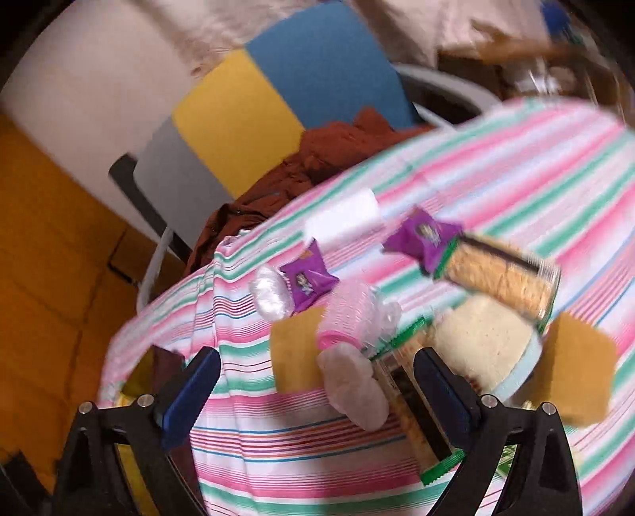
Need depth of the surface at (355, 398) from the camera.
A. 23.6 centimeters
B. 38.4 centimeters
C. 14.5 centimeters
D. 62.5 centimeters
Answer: C
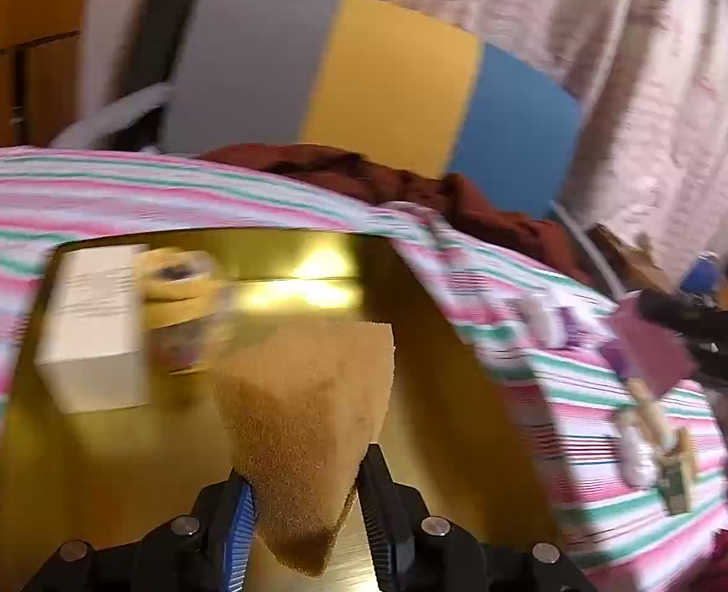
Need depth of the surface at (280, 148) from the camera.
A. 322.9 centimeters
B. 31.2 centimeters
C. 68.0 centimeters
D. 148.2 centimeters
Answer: C
